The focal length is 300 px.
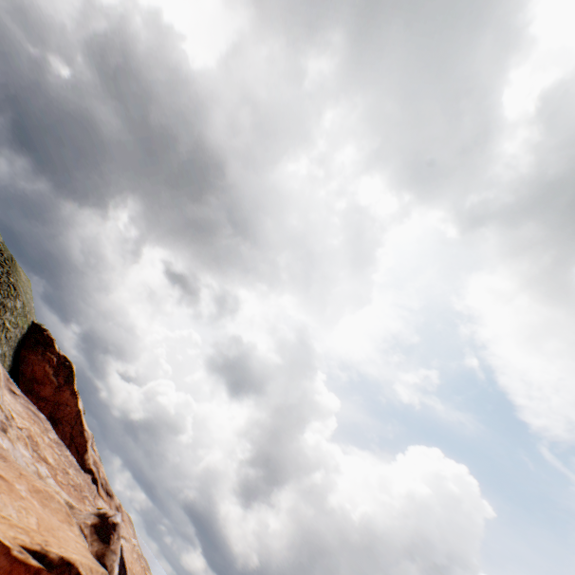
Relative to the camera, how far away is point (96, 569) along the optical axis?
10.6m

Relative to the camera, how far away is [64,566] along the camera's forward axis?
919 centimetres

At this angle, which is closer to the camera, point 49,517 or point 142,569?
point 49,517

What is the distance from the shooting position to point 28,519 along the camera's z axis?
34.0ft

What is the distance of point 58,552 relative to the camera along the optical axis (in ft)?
30.7

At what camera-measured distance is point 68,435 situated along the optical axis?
45.9 metres

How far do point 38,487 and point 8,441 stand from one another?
212 inches

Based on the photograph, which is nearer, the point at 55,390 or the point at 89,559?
the point at 89,559

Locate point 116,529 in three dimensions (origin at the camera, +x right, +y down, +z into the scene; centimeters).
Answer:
(-1369, 1945, 2392)

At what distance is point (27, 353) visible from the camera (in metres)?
46.5

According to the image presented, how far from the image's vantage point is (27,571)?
8354 mm

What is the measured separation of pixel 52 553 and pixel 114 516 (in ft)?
65.0

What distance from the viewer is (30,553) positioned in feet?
28.7

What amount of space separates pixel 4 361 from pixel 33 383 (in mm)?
6497

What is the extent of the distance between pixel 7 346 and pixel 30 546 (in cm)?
4561

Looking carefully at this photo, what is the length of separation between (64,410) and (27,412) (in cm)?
1693

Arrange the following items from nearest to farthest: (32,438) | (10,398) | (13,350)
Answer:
(32,438) → (10,398) → (13,350)

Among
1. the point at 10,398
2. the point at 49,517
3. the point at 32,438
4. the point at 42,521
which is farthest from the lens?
the point at 10,398

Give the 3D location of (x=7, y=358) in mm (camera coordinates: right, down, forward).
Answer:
(-38535, 9832, 41289)

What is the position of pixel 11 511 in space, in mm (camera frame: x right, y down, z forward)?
(-9180, 7504, 9945)

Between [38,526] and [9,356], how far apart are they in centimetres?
4355

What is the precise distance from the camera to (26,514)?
1045 cm

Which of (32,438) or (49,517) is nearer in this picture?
(49,517)
